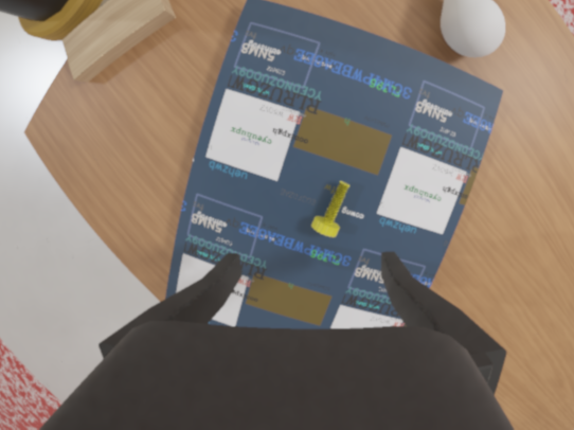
Alignment to the bolt, two components please: lateral and vertical. Use centimeters. Use a full sentence.
Pointing the fingers straight at the bolt calls for a shift of 0.8 cm right and 1.3 cm up.
Give the horizontal offset in the image from the fingertips to the block. Use centimeters. Use a full sentence.
I need to move sideways to line up with the block, and the move is 12.0 cm left.
Left/right offset of the bulb with respect to the end effector, in centimeters? Use a full sentence.
The arm's lateral step to align the jaws with the bulb is 8.1 cm right.
